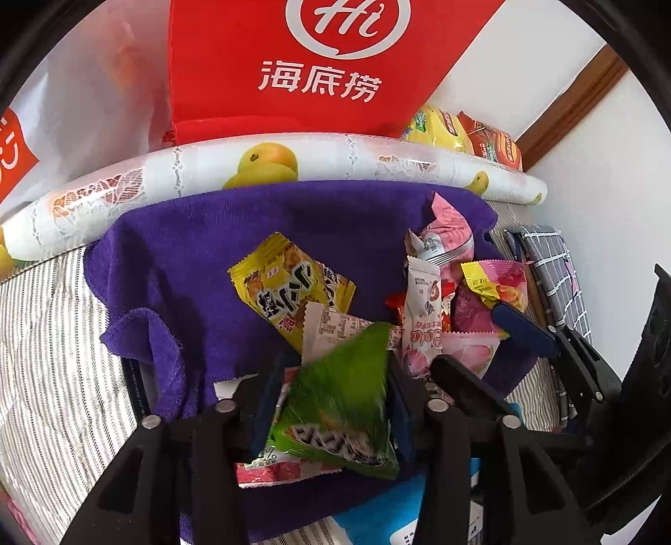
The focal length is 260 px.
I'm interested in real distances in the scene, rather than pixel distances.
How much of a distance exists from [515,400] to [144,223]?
38.3 centimetres

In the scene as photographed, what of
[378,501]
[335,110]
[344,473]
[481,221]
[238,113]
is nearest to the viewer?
[378,501]

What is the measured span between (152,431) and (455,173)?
304mm

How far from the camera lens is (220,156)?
136mm

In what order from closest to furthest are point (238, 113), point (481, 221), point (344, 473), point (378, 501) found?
point (378, 501) → point (344, 473) → point (238, 113) → point (481, 221)

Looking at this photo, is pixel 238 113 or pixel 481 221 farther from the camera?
pixel 481 221

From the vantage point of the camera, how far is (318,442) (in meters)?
0.100

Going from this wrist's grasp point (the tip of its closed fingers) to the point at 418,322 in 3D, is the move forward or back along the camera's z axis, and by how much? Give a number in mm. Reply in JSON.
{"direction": "forward", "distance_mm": 19}

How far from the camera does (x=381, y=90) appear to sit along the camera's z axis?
16.5 centimetres

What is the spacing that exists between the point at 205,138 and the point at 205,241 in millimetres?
93

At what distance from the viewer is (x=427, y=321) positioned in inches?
5.92

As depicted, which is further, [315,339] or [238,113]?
[238,113]

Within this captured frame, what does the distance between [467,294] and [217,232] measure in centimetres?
19.0

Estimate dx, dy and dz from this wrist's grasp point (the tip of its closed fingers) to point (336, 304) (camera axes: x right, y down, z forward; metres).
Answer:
(0.003, -0.026, 0.032)

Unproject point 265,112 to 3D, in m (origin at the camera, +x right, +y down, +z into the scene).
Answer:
(-0.052, -0.143, 0.164)

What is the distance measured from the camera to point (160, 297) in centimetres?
13.8

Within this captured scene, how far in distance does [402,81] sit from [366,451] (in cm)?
25.7

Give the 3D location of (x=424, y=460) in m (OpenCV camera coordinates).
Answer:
(0.029, 0.052, 0.063)

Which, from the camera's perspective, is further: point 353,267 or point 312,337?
point 353,267

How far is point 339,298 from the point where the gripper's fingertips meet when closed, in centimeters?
5.0

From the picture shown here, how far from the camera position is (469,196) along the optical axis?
241 millimetres

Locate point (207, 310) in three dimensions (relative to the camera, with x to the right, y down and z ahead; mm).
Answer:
(-79, 13, 152)

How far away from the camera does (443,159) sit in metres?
0.216

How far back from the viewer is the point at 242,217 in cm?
16.4

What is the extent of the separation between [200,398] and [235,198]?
0.423 ft

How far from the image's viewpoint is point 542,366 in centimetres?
25.6

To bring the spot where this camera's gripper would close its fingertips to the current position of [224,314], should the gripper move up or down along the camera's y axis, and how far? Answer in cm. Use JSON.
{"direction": "up", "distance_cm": 2.0}
